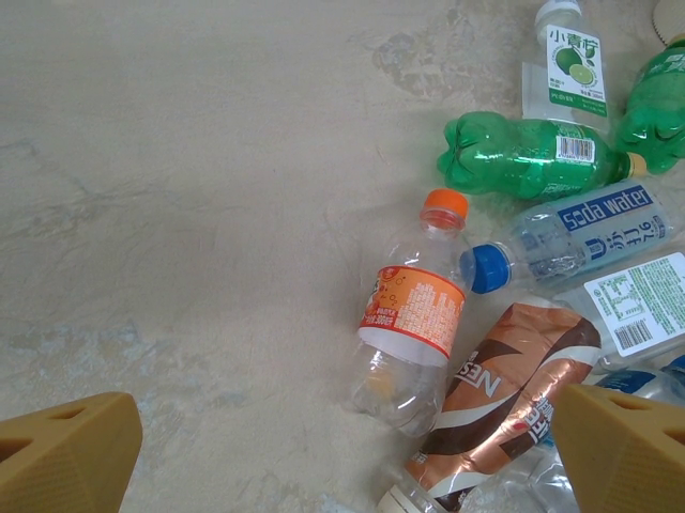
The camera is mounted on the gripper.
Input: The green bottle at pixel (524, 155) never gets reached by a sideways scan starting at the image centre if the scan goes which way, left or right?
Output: left
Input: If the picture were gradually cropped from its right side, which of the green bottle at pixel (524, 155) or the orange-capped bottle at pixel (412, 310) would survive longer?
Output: the orange-capped bottle
